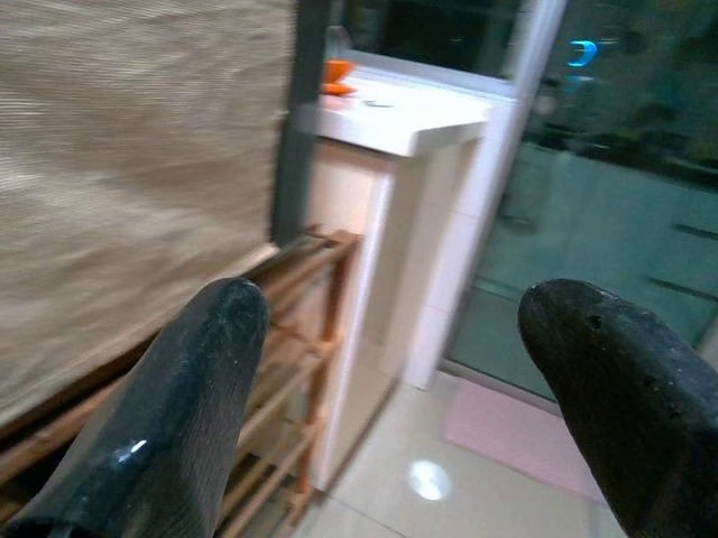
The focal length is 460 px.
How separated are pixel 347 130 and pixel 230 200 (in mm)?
272

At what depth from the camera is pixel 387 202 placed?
0.650 m

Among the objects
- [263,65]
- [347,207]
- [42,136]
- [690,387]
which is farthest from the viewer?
[347,207]

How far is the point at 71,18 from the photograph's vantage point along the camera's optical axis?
0.221 metres

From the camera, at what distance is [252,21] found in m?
0.341

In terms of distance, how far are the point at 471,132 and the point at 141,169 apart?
0.774 meters

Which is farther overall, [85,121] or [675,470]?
[85,121]

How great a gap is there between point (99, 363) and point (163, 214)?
0.342ft

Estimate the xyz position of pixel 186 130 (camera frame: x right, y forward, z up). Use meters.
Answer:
(-0.114, 0.309, 0.092)

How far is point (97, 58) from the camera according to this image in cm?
23.7

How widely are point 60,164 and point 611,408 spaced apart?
0.873ft

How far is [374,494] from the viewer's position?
98.1cm

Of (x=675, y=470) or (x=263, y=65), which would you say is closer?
(x=675, y=470)

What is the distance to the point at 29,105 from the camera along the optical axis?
0.217m

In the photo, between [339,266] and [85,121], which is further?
[339,266]

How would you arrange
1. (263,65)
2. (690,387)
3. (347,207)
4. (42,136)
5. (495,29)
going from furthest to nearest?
1. (495,29)
2. (347,207)
3. (263,65)
4. (42,136)
5. (690,387)

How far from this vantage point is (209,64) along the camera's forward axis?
1.021ft

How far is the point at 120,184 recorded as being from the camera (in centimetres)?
27.3

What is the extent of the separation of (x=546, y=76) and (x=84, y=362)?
43.84 inches

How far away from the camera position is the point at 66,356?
269 mm

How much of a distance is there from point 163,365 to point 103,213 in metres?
0.240

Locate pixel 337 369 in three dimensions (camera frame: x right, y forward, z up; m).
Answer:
(-0.032, 0.767, -0.173)

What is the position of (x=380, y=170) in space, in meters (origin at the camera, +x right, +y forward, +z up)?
(0.034, 0.626, 0.130)
